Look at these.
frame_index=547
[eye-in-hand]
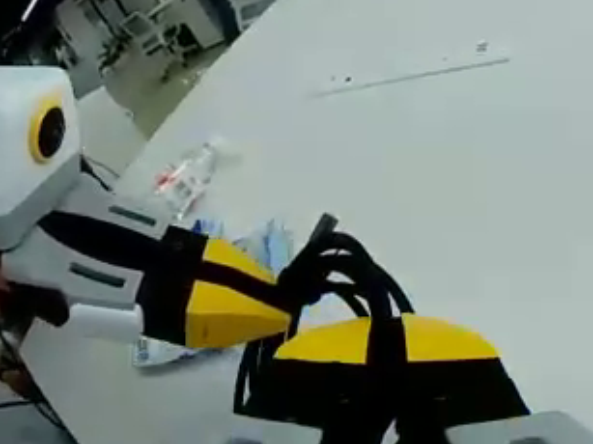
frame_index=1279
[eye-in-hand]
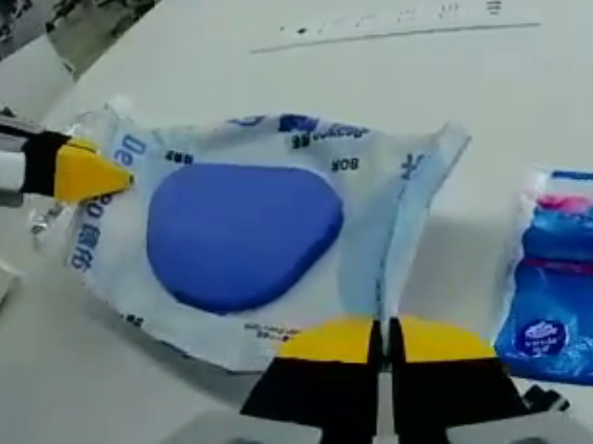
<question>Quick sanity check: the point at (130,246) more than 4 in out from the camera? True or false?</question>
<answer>true</answer>
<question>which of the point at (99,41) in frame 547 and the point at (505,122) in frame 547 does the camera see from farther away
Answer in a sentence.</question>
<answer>The point at (99,41) in frame 547, it's more distant.</answer>
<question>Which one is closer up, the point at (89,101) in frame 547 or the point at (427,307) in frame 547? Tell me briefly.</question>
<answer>The point at (427,307) in frame 547, I think.</answer>
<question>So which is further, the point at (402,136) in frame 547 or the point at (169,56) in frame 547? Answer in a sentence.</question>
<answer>My answer is the point at (169,56) in frame 547.</answer>
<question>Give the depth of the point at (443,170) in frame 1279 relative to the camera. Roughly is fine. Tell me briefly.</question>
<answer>6 in or so.</answer>
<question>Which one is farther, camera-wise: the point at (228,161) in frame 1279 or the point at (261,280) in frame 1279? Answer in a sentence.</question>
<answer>The point at (228,161) in frame 1279 is deeper.</answer>
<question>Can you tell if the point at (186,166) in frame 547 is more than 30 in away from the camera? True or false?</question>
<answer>false</answer>
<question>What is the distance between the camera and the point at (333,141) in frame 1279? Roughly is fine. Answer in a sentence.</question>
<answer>I'd estimate 7 in.</answer>
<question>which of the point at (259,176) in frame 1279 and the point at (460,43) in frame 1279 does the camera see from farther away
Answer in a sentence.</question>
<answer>The point at (460,43) in frame 1279 is the farther one.</answer>
